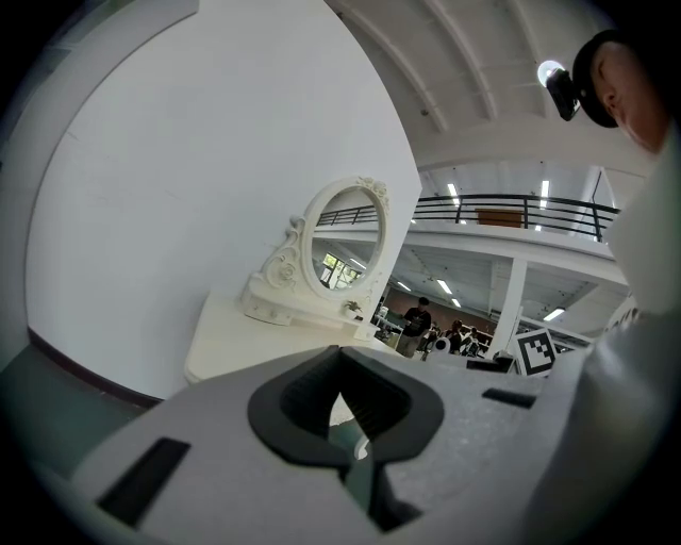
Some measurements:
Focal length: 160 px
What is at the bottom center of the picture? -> It is a pair of black gripper jaws.
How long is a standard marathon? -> A standard marathon is about 42.2 kilometers, or 26.2 miles, long.
Point (300, 166): more than 270 millimetres from the lens or not? Answer yes or no. -> yes
How do the point located at (245, 335) and point (396, 329) compare, which is closer to the camera? -> the point located at (245, 335)
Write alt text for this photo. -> A fisheye view past black gripper jaws shows a white vanity with an oval mirror against a white wall in a large indoor hall.
Say the depth of point (326, 192). -> 678 millimetres
Estimate how far from the lens point (286, 292) is. -> 662 millimetres
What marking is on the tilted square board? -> A black-and-white block pattern, like a fiducial marker
